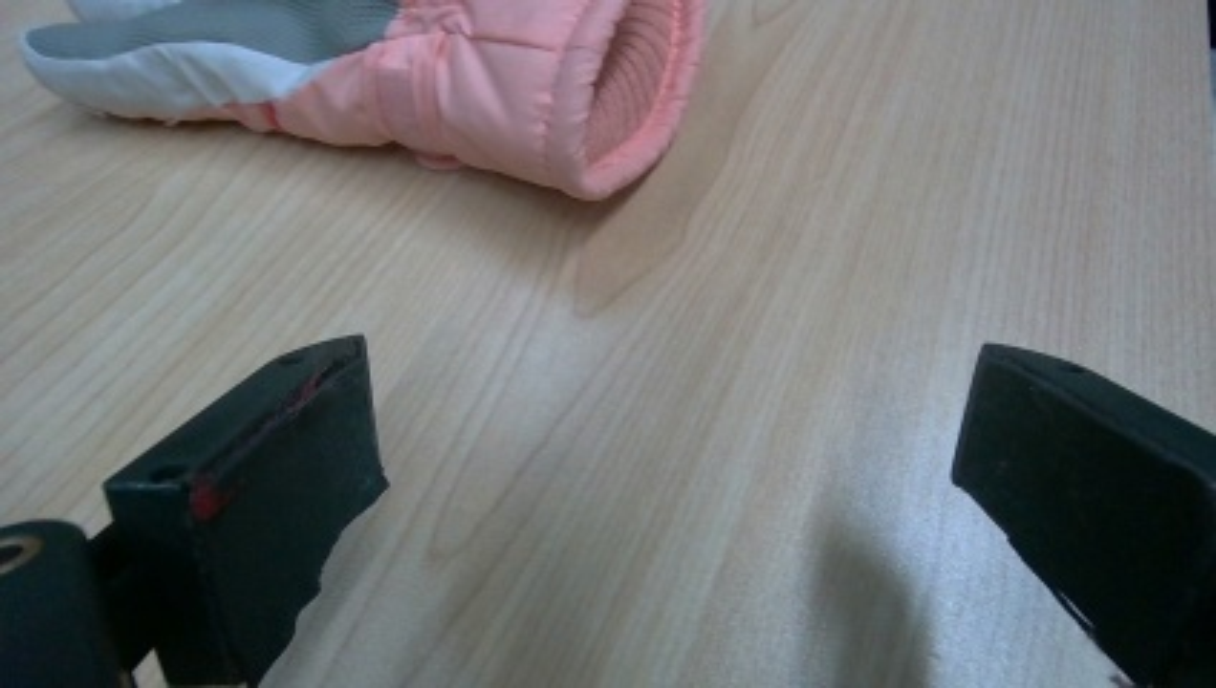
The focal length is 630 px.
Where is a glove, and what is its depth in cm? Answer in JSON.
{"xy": [529, 90], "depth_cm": 13.5}
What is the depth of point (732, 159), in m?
0.169
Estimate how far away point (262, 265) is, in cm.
15.7
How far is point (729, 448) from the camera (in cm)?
12.2
